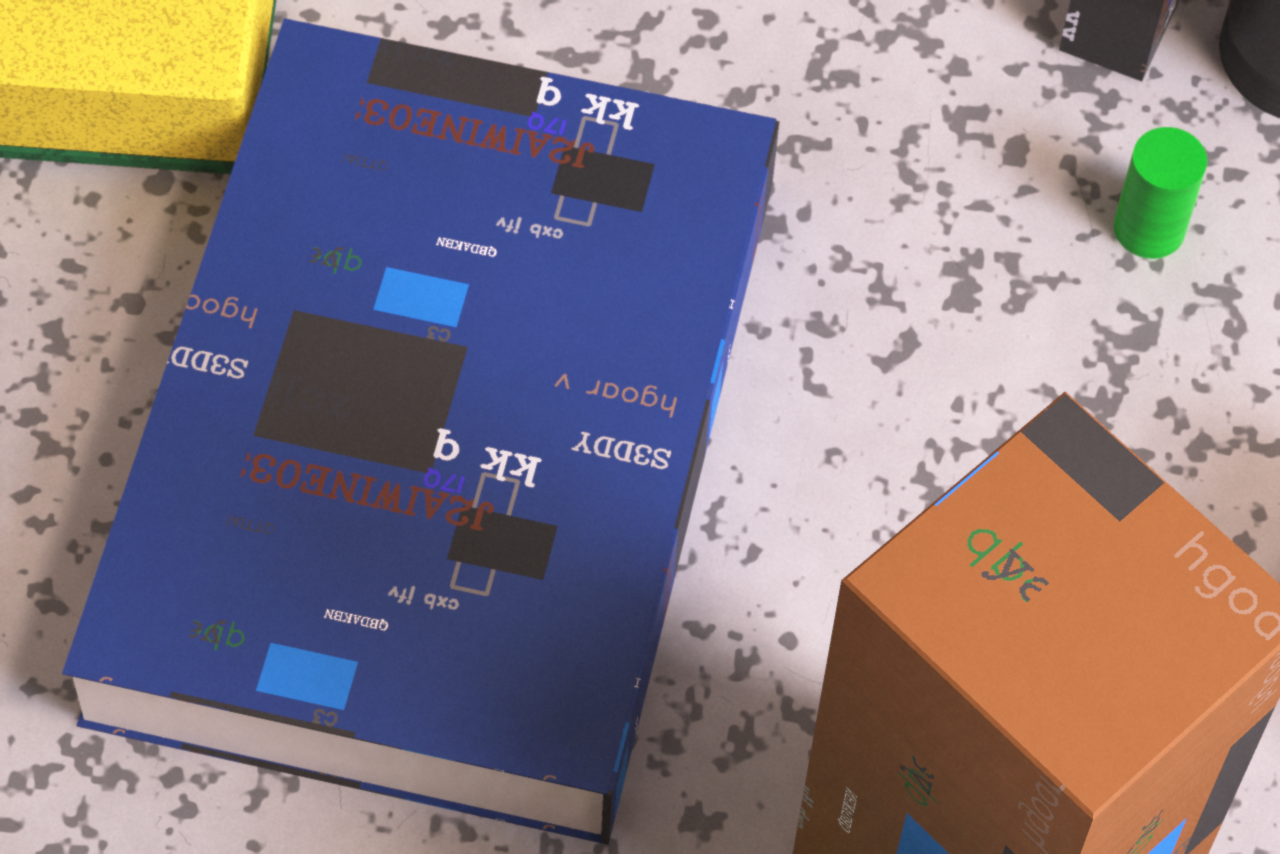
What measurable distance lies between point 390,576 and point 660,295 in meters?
0.111

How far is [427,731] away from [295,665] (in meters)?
0.038

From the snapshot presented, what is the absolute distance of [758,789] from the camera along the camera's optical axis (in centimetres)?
91.4

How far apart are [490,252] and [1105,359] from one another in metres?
0.176

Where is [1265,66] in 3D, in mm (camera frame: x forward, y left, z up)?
(1005, -180, 104)

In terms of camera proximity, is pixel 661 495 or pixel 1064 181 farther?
pixel 1064 181

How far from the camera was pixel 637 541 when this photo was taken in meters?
0.910

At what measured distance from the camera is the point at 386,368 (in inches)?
36.74

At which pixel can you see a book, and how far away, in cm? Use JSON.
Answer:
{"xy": [431, 432], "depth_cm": 92.4}

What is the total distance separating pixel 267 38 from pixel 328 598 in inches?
7.70

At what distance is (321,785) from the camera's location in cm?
91.1

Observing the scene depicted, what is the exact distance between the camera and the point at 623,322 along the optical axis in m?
0.942

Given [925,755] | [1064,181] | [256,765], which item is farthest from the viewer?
[1064,181]

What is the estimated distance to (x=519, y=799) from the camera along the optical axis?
0.897m

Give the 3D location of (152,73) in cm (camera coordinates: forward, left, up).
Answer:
(96.8, 13.5, 9.8)

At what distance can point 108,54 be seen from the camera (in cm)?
97.0

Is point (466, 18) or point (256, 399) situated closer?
point (256, 399)

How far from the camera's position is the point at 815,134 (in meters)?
1.013
